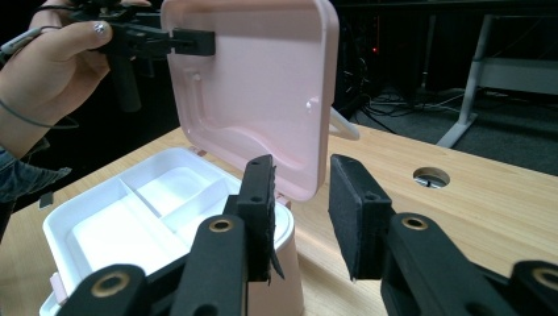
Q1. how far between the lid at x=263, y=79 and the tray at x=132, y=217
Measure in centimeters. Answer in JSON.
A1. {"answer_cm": 19.6}

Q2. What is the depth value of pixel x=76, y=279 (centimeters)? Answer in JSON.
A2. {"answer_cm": 22.3}

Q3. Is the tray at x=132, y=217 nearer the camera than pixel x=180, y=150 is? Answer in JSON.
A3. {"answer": true}

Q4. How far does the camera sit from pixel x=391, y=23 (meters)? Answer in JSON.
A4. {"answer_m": 1.885}

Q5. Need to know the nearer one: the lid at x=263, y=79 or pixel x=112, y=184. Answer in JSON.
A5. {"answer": "lid at x=263, y=79"}

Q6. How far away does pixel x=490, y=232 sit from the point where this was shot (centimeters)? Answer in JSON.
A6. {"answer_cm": 33.7}

